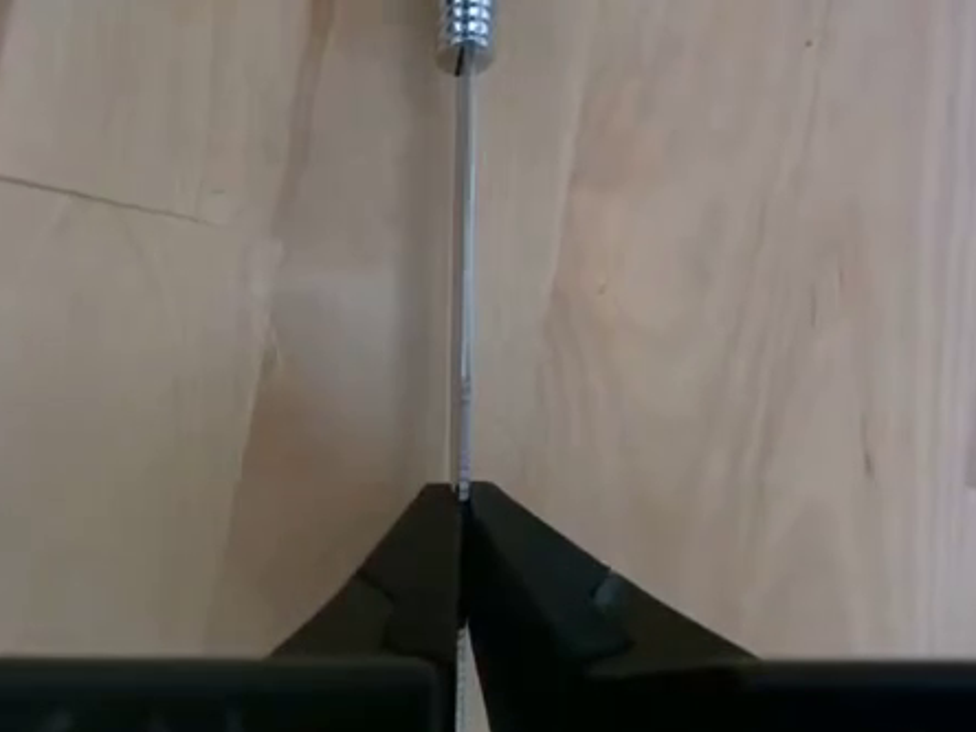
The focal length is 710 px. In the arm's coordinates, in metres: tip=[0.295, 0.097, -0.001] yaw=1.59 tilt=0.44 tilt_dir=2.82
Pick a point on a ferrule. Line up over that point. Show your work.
Ferrule: at (464, 23)
Going straight down, the gripper lands at: (445, 502)
Error right in the image ≈ 0.001 m
Error up in the image ≈ 0.076 m
Image right, in the arm's axes = (cos(yaw), sin(yaw)) = (cos(1.59), sin(1.59)) = (-0.019, 1.000)
Image up, in the arm's axes = (-sin(yaw), cos(yaw)) = (-1.000, -0.019)
Move = error right · image right + error up · image up = 0.001 · (-0.019, 1.000) + 0.076 · (-1.000, -0.019) = (-0.076, 0.000) m
New position = tip + move = (0.295, 0.097) + (-0.076, 0.000) = (0.219, 0.097) m
Distance to move = √((-0.076)² + 0.000²) = 0.076 m
Lined up already (within 0.02 m)? 0.076 ≥ 0.02, so no
